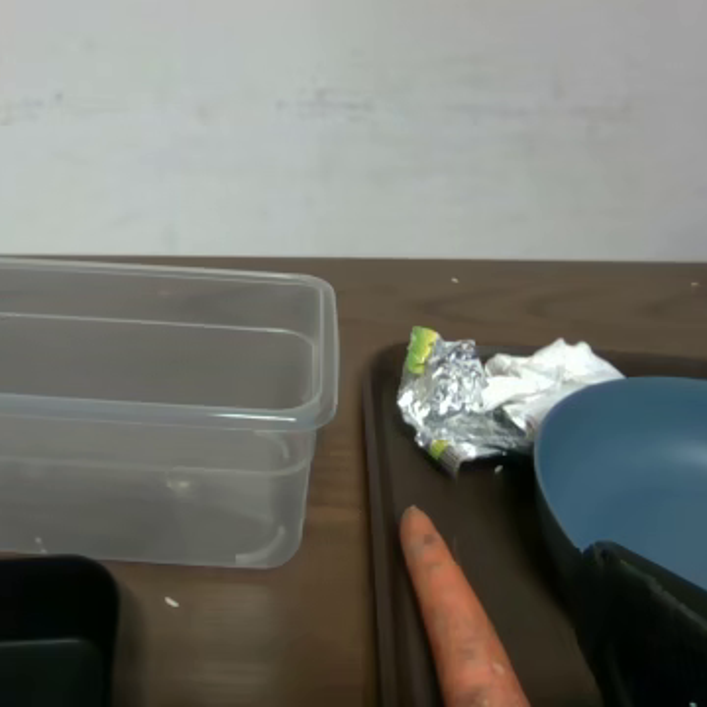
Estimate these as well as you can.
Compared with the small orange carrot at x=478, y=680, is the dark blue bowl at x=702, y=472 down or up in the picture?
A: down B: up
B: up
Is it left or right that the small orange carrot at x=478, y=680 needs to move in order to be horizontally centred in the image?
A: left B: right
A: left
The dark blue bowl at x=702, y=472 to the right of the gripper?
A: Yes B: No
A: Yes
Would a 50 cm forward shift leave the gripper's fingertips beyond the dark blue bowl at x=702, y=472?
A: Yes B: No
A: Yes
